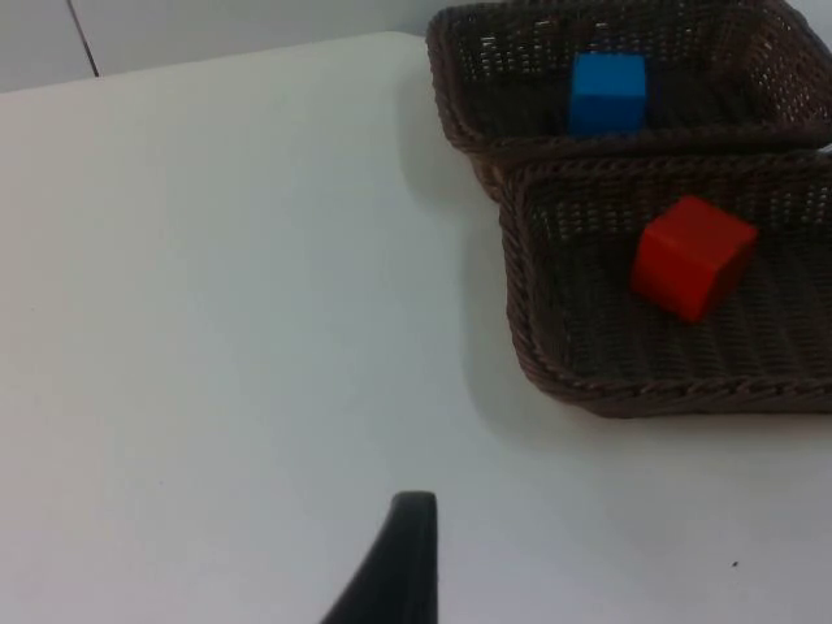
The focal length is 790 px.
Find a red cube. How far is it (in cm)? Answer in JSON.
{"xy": [692, 255], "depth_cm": 46.1}
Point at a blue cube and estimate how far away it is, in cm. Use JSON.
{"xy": [607, 91], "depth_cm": 56.0}
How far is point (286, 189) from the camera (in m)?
0.61
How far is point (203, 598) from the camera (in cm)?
40.3
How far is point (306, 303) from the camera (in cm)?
53.0
